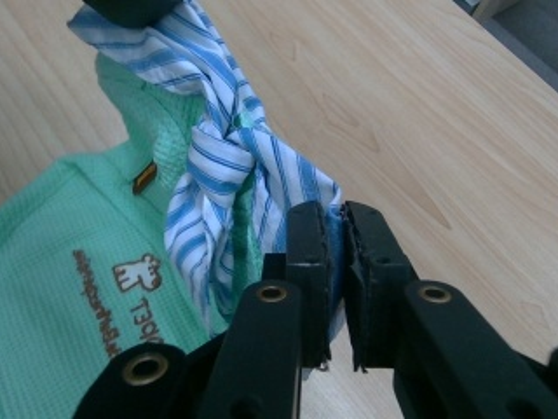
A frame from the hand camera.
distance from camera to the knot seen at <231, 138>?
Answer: 9.9 centimetres
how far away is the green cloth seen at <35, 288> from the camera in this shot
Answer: 19.9 centimetres
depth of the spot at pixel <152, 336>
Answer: 19.2 centimetres
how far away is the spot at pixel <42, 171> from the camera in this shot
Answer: 22.9 centimetres
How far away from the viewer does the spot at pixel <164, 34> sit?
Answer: 12.3 centimetres
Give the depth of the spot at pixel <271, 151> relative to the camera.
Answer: 9.4 centimetres
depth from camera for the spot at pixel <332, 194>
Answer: 9.2 centimetres
